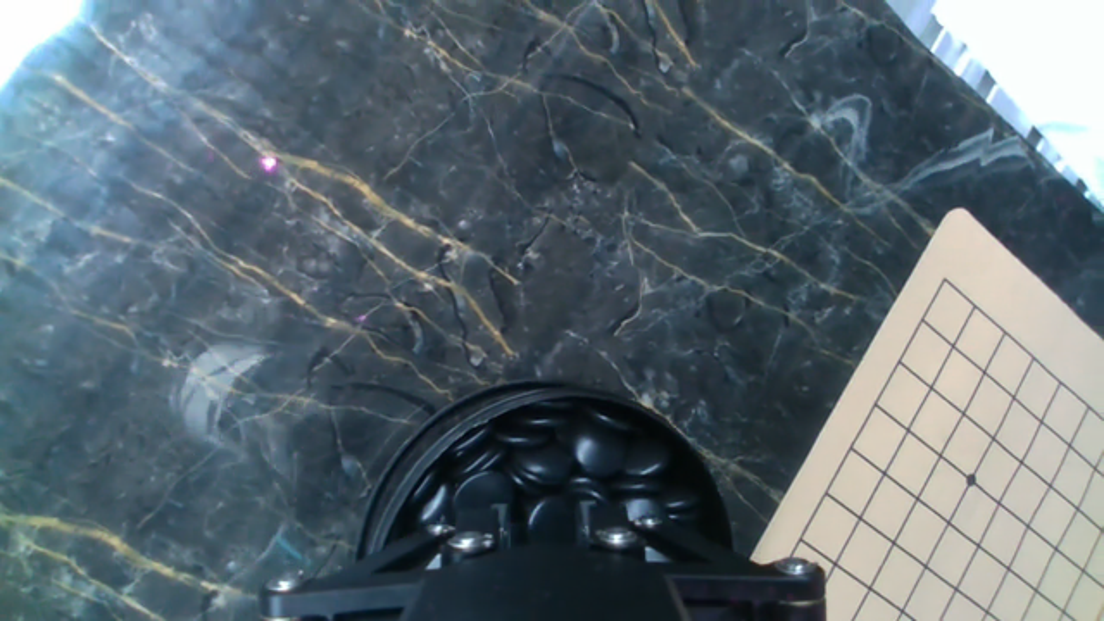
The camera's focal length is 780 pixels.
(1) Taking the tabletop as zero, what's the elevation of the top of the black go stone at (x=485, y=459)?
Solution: It reaches 4.2 cm.
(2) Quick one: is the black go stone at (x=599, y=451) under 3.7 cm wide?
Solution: Yes
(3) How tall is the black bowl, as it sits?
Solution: I'd say 5.2 cm.
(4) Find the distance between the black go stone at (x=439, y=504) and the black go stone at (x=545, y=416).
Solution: Roughly 4.6 cm.
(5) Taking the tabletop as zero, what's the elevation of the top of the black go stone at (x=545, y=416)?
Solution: Its top is 4.4 cm up.
